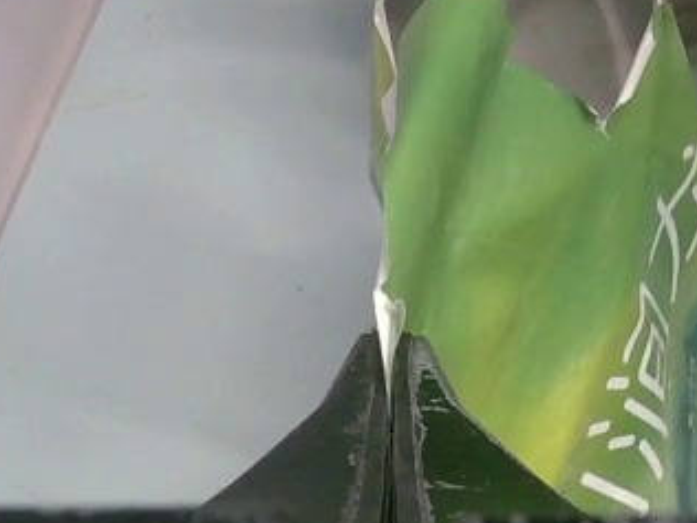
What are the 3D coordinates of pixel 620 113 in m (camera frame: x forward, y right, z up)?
(0.196, 0.063, 0.034)

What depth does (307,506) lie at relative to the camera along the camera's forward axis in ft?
0.26

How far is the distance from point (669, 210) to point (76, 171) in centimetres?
45.9

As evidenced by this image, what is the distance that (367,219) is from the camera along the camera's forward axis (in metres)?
0.49

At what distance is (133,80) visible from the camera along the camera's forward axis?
1.951ft

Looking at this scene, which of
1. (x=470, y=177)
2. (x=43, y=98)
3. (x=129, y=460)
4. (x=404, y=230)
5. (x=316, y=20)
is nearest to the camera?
(x=404, y=230)

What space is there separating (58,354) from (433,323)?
44.0cm

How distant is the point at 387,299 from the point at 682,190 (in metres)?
0.12

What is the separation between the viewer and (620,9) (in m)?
0.21

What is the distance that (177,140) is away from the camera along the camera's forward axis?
1.847 feet

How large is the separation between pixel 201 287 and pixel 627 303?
1.177 feet

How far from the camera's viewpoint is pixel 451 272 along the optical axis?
0.530ft

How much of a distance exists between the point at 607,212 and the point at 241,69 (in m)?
0.41

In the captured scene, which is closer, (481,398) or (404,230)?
(404,230)

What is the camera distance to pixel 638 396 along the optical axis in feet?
0.66

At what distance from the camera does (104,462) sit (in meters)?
0.51

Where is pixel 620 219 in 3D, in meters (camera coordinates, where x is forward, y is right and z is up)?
(0.196, 0.063, 0.010)

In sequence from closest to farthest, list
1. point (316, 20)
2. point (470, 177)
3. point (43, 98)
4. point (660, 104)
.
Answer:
point (470, 177)
point (660, 104)
point (316, 20)
point (43, 98)

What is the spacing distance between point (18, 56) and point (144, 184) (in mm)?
131

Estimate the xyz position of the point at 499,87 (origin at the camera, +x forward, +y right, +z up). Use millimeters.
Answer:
(172, 31, 35)

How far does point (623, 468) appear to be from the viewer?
0.646 feet

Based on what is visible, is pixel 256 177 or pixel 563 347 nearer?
pixel 563 347

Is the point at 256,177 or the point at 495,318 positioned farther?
the point at 256,177
